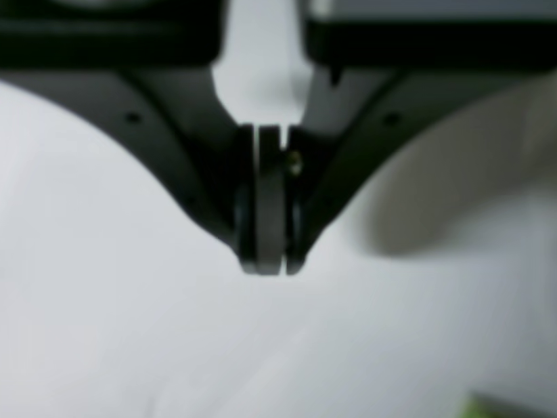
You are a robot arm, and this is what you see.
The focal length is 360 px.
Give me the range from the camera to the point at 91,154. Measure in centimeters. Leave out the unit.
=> 18.3
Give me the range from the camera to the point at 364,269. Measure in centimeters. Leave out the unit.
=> 19.6
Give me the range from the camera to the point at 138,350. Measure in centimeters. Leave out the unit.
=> 17.6
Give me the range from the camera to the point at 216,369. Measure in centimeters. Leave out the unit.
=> 18.2
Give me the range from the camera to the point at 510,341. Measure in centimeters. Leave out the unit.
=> 20.8
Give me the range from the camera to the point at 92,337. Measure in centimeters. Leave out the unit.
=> 17.3
